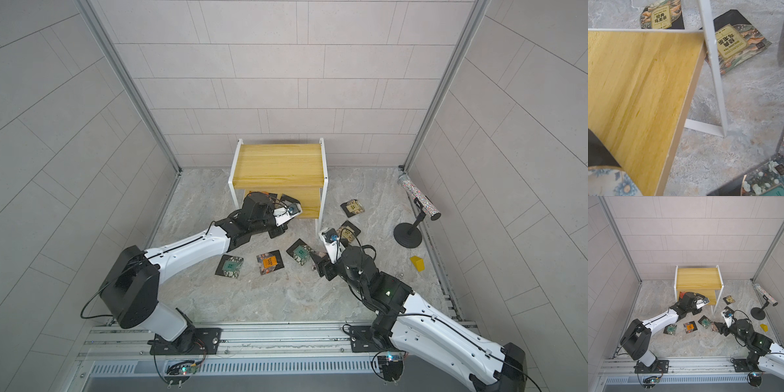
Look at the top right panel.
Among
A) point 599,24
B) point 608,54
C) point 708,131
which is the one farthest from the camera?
point 599,24

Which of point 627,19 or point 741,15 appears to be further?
point 627,19

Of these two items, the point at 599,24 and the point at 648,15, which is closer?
the point at 648,15

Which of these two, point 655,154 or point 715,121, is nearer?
point 655,154

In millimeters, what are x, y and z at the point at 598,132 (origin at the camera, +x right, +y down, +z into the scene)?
(-53, 19, 118)

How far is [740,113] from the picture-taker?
10.74 inches

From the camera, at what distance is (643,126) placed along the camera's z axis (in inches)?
4.42

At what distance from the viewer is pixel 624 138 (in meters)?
0.111

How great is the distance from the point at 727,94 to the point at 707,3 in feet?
0.606

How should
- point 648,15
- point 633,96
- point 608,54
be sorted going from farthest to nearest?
point 648,15 > point 608,54 > point 633,96

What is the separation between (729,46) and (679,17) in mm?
104

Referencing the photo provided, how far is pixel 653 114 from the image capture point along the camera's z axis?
11.4 centimetres

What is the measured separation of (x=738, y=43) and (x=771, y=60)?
0.155 ft

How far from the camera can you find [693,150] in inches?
10.41

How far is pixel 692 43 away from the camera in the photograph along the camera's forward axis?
130mm

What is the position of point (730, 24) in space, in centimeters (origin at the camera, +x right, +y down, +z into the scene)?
(6.3, -10.2, 32.8)

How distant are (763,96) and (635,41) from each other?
0.615 ft

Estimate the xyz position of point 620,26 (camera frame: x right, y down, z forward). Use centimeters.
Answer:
(-13.2, -13.2, 39.5)

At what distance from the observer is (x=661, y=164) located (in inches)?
3.98

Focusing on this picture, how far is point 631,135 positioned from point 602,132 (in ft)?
0.065

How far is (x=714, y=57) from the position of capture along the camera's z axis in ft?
0.472

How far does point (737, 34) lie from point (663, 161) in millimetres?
257

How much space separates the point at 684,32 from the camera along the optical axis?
0.135 meters
